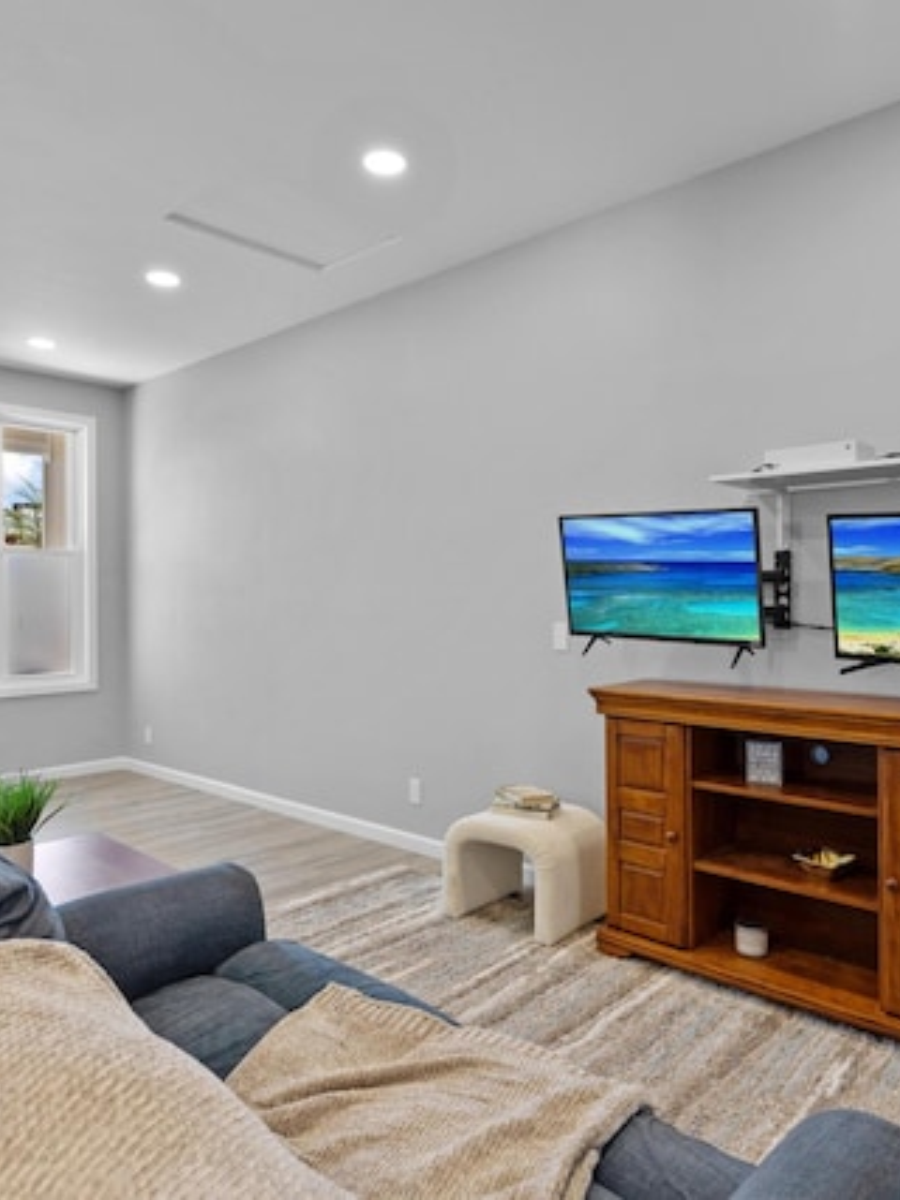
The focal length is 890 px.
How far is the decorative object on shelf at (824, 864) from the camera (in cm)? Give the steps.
Edges: (792, 854), (853, 868)
True span ~ 19.0 cm
Span in the image = sqrt((853 - 792)**2 + (868 - 854)**2) = 63 px
Depth = focal length * true span / span in the image = 890 * 19.0 / 63 = 268.4 cm
